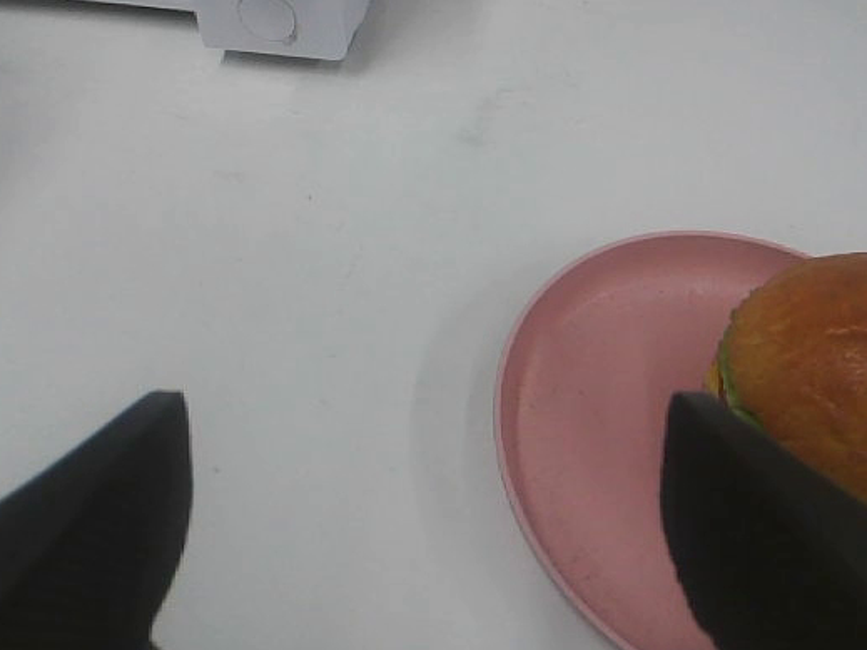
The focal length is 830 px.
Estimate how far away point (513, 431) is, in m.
0.345
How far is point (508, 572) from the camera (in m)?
0.323
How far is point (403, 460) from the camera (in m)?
0.355
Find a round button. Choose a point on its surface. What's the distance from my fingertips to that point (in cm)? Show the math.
Where the fingertips would meet: at (431, 447), depth ≈ 12.0 cm
Round button: at (268, 17), depth ≈ 50.4 cm
Ahead = object depth - fingertip depth = 50.4 - 12.0 = 38.4 cm
Right of the fingertips ≈ -9.8 cm
Down from the fingertips ≈ -16.0 cm
Straight-line distance = √(ahead² + right² + down²) = √(38.4² + (-9.8)² + (-16.0)²) = 42.7 cm
